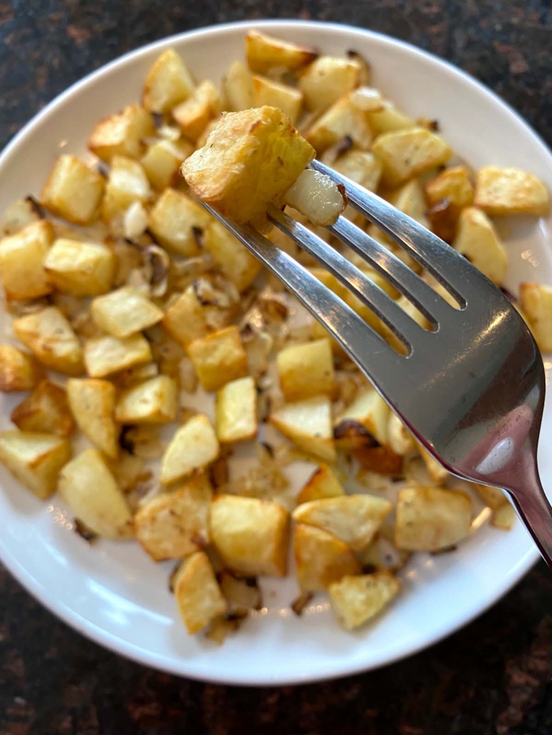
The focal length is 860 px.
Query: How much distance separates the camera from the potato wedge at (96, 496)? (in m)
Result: Approximately 0.259 m
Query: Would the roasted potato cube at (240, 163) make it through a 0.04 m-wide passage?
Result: Yes
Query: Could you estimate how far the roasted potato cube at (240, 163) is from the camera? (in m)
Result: Approximately 0.187 m
